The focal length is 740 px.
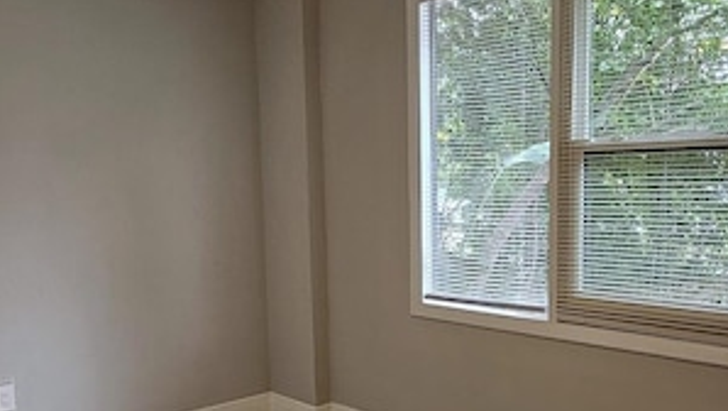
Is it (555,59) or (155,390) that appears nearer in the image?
(555,59)

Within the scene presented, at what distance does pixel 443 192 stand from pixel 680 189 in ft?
3.72

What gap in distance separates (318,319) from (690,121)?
2145mm

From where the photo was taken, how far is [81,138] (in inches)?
140

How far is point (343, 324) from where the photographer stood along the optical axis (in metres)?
3.97

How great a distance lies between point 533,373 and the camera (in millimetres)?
3126

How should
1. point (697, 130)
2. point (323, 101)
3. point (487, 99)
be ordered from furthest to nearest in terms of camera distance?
point (323, 101) → point (487, 99) → point (697, 130)

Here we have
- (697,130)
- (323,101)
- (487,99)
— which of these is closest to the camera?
(697,130)

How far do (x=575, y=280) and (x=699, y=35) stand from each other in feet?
3.28

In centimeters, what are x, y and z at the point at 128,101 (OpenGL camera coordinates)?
(-117, 51, -370)

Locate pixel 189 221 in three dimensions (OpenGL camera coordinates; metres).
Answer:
(-0.93, -0.09, -3.94)

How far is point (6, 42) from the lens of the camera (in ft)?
10.9

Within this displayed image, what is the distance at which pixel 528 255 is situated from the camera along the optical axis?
3201 millimetres

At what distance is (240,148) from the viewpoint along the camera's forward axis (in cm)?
415

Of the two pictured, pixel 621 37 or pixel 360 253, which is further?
pixel 360 253

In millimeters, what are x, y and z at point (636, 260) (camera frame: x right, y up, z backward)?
(1029, -214, -2810)

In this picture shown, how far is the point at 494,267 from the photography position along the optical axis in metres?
3.34

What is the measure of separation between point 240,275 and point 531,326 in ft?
5.78

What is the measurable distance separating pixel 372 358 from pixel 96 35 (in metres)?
2.10

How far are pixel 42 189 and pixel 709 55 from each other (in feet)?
9.27

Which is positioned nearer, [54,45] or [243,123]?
[54,45]

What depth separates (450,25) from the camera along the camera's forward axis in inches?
136

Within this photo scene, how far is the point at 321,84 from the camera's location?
3.98 metres
